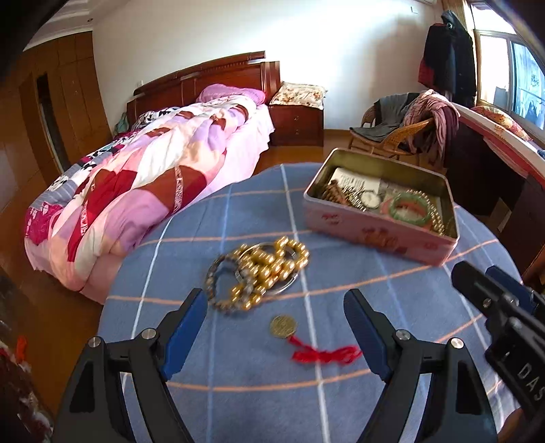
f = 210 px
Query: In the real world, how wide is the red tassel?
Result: 2.5 cm.
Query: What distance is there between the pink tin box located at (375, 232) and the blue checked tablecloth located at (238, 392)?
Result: 21.3 cm.
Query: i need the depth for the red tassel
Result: 17.9 cm.
